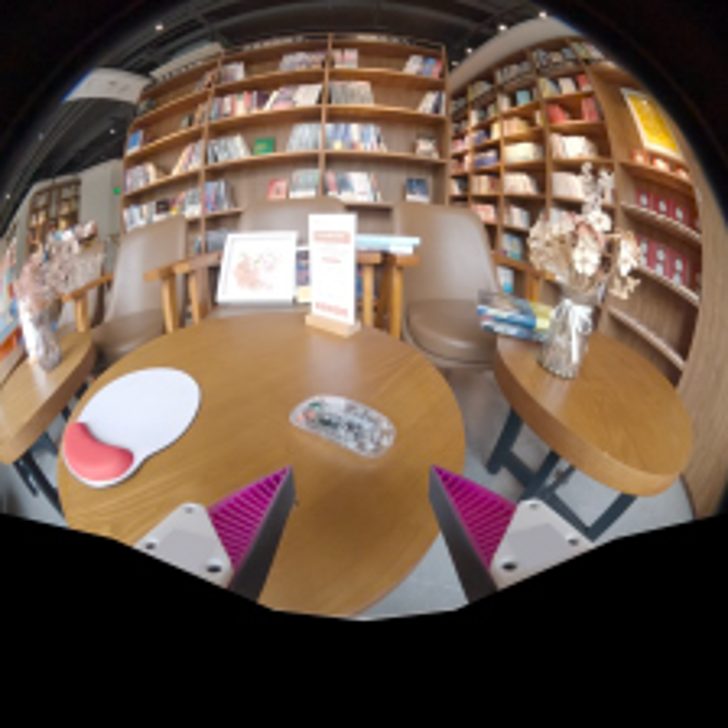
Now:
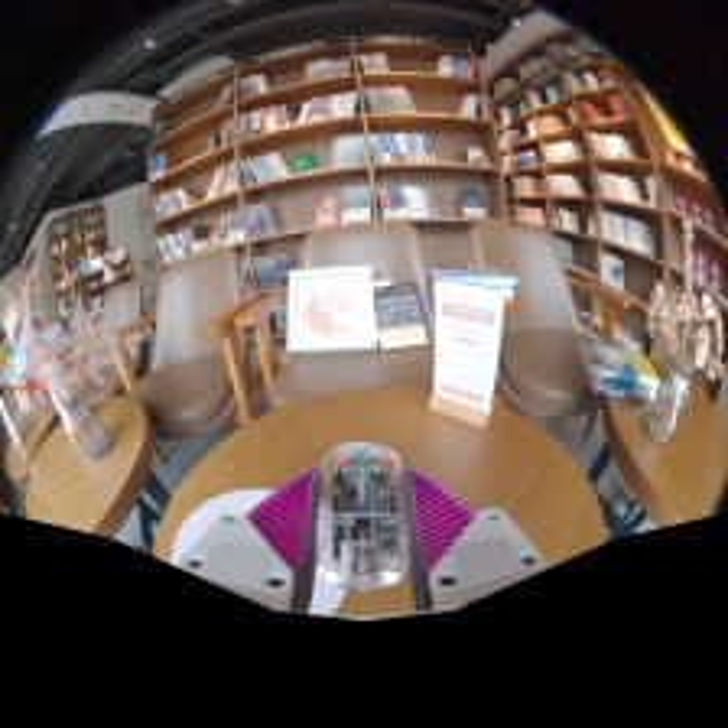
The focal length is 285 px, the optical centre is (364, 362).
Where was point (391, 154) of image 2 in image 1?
[343, 142]
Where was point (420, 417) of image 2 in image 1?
[296, 330]
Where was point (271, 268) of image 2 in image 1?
[221, 241]
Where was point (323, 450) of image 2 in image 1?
[211, 346]
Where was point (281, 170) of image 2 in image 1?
[241, 152]
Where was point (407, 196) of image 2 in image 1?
[353, 181]
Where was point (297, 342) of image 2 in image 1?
[225, 294]
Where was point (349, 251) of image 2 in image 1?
[281, 219]
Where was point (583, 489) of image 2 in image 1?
[438, 390]
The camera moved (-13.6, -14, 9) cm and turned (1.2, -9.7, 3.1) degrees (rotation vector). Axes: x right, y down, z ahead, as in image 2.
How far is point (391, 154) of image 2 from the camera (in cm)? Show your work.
Match in image 1: (343, 142)
Lens distortion: too large to triangulate
Depth ≈ 144.1 cm
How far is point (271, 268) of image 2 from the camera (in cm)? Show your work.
Match in image 1: (221, 241)
Lens distortion: too large to triangulate
Depth ≈ 182.0 cm
